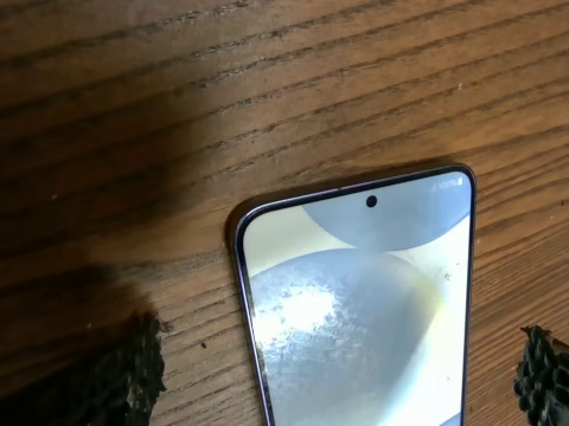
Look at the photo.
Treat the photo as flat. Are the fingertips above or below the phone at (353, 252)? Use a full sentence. The fingertips appear below the phone at (353, 252) in the photo.
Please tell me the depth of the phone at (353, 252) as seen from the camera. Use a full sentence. Judging by eye, the phone is 108mm from the camera.
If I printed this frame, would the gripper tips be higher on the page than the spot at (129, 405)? Yes.
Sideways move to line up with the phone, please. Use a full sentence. I need to move sideways to line up with the phone, and the move is 4mm right.
